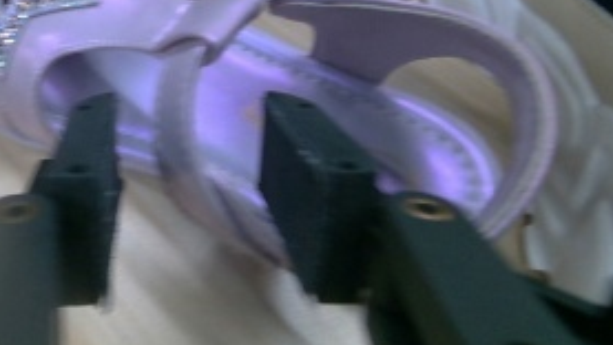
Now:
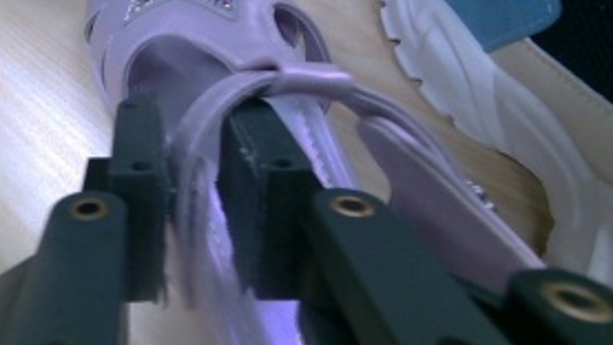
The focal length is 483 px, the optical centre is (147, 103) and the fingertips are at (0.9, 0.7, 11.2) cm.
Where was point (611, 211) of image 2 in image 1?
[609, 132]
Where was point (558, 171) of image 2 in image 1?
[565, 101]
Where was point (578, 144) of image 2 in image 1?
[589, 74]
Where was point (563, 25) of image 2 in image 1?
out of view
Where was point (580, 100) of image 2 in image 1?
[597, 28]
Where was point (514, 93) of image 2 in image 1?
[536, 31]
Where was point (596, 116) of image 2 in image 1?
out of view
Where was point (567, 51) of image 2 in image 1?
out of view
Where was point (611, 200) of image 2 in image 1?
[611, 122]
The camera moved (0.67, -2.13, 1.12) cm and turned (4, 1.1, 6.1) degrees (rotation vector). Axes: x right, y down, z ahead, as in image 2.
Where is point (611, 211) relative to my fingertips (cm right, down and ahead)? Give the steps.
In image 1: (609, 132)
Lens distortion: small
Corrected for the turn = (609, 132) rotated by (-4, -1.1, -6.1) degrees = (595, 117)
Parallax in y = 117 - 211 = -94 px
Pixels from centre = 117 - 103 = 14 px
Depth = (focal length × move down - pixels from centre × move ahead) / parallax = (483 × (-2.13) - 14 × 1.12) / (-94) = (-1028.79 - 15.68) / (-94) = -1044.47 / (-94) = 11.1 cm
Right of the camera = (x - centre x) × depth / focal length = (611 - 147) × 11.1 / 483 = 10.7 cm
Down from the camera = (y - centre y) × depth / focal length = (211 - 103) × 11.1 / 483 = 2.5 cm
Offset = (right, down, depth) - fingertips = (10.7, 2.5, 11.1) - (0.9, 0.7, 11.2) = (9.8, 1.8, -0.1) cm
Between the fingers? no
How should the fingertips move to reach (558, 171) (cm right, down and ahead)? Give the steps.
In image 1: (565, 101)
Lens distortion: small
Corrected for the turn = (565, 101) rotated by (-4, -1.1, -6.1) degrees = (548, 91)
Parallax in y = 91 - 171 = -80 px
Pixels from centre = 91 - 103 = -12 px
Depth = (focal length × move down - pixels from centre × move ahead) / parallax = (483 × (-2.13) - (-12) × 1.12) / (-80) = (-1028.79 - (-13.44)) / (-80) = -1015.35 / (-80) = 12.7 cm
Right of the camera = (x - centre x) × depth / focal length = (558 - 147) × 12.7 / 483 = 10.8 cm
Down from the camera = (y - centre y) × depth / focal length = (171 - 103) × 12.7 / 483 = 1.8 cm
Offset = (right, down, depth) - fingertips = (10.8, 1.8, 12.7) - (0.9, 0.7, 11.2) = (9.9, 1.1, 1.5) cm
Between the fingers? no
